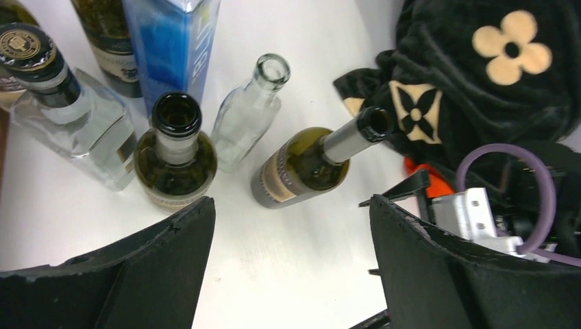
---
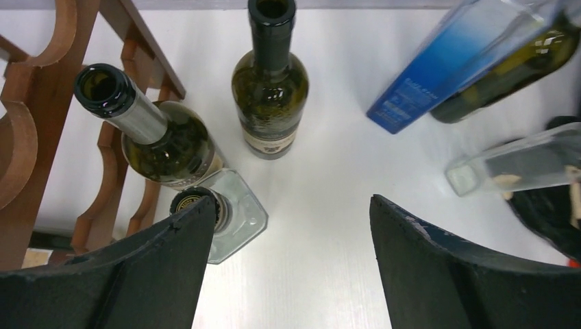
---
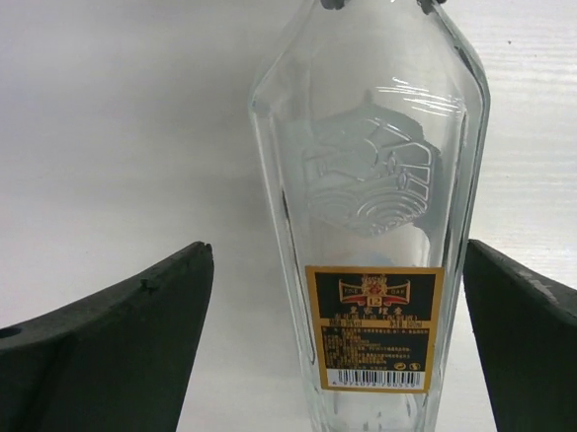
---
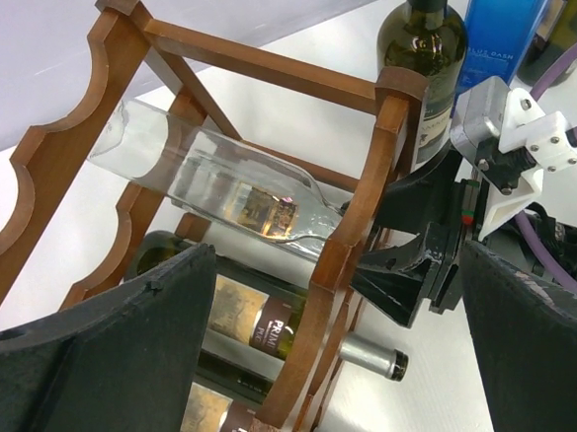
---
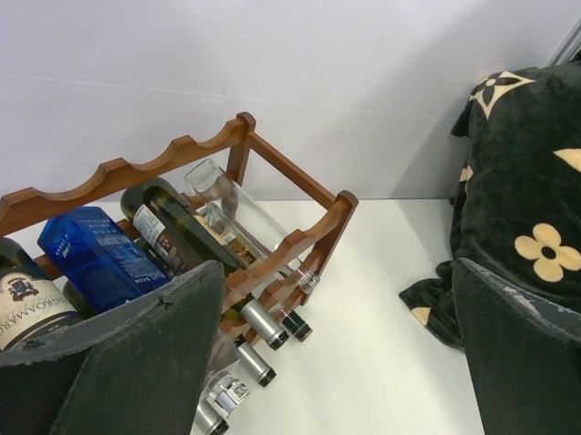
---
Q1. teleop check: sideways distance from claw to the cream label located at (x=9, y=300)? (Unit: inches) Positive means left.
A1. 12.2

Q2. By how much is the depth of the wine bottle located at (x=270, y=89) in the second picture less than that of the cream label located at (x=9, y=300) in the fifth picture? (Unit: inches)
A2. 4.3

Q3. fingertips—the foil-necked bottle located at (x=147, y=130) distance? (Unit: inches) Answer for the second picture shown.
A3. 4.9

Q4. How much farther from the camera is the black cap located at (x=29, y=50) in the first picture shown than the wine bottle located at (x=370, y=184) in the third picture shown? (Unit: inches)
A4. 1.8

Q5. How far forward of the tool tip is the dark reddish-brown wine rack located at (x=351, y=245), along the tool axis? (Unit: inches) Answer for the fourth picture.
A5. 1.8

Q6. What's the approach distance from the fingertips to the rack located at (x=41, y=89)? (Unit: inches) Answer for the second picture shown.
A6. 3.2

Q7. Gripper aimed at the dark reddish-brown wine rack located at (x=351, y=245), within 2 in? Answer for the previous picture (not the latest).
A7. nope

